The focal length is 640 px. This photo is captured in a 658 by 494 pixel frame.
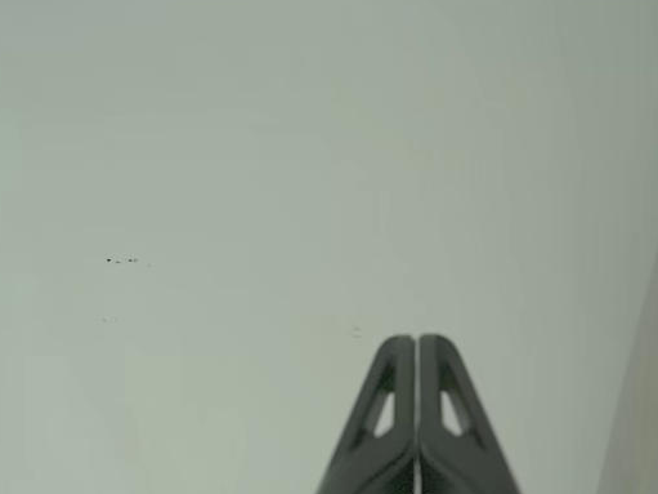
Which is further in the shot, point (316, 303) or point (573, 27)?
point (316, 303)

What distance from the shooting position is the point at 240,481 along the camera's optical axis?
76.5 centimetres

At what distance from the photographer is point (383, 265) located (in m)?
0.649

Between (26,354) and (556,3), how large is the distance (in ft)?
2.107

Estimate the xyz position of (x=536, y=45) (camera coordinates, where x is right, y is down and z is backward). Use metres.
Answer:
(0.174, -0.168, -0.527)

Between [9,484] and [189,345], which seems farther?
[9,484]

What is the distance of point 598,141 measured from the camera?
554 mm

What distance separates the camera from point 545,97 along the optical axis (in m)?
0.545

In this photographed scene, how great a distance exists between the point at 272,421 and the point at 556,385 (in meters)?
0.333

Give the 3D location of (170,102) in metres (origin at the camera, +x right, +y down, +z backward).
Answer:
(-0.140, -0.129, -0.606)

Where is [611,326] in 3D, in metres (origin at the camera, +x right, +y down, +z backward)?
(0.305, 0.084, -0.644)

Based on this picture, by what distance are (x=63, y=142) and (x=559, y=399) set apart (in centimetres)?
59.0

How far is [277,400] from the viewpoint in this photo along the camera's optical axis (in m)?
0.711

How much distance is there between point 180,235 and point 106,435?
0.277m

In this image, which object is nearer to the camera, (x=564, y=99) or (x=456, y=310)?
(x=564, y=99)

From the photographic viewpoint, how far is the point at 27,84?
618 mm

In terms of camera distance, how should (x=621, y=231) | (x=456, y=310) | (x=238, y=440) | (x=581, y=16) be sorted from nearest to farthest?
(x=581, y=16)
(x=621, y=231)
(x=456, y=310)
(x=238, y=440)

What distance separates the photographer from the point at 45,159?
0.649m

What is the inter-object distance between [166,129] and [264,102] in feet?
0.324

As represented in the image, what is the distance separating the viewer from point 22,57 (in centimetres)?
60.6

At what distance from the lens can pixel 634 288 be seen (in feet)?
2.013

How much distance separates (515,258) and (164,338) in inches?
14.99

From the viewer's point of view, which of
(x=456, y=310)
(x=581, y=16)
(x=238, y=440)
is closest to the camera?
(x=581, y=16)
